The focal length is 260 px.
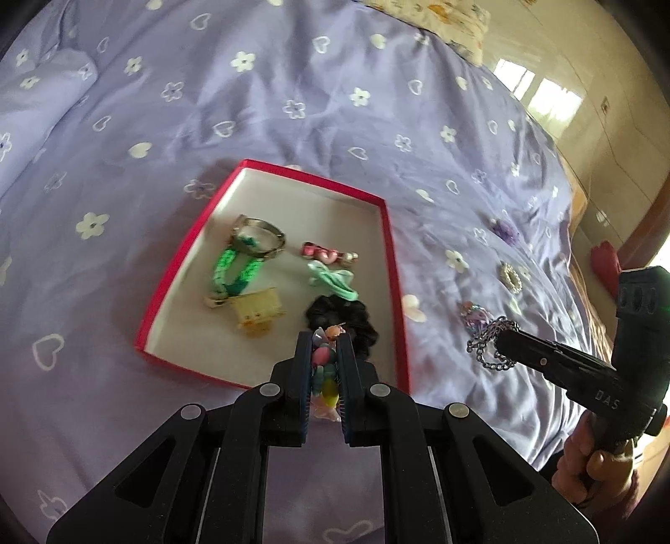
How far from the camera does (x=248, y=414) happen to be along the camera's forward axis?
0.217ft

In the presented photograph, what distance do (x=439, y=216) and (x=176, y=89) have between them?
52.8cm

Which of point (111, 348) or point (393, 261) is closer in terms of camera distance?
point (111, 348)

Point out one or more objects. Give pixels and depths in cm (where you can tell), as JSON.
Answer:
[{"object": "red-rimmed tray", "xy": [394, 268], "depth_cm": 27.3}, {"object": "colourful bead bracelet", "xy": [325, 368]}, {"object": "pink clip", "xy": [327, 251], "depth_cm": 27.3}, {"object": "black scrunchie", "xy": [356, 314], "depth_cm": 22.9}, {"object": "mint clip", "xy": [335, 280], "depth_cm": 25.3}, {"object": "silver chain", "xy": [490, 343]}]

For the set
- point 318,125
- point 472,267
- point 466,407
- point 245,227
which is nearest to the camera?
point 466,407

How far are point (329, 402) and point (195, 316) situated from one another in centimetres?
14.7

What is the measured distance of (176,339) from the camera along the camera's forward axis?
0.178 metres

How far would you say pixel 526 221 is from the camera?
0.603 metres

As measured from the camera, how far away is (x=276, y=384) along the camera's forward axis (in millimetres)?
81

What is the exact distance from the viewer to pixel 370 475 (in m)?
0.138

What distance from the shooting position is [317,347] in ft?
0.387

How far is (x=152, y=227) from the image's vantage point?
0.748 feet

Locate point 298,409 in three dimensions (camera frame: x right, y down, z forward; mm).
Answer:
(-8, 41, 72)

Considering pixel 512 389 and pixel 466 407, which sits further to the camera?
pixel 512 389

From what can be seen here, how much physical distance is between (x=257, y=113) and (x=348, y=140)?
0.176 m

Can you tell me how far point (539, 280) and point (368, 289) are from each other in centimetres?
48.6

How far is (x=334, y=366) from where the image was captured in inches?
4.17

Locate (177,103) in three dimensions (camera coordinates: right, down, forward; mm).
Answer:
(-256, -303, 326)
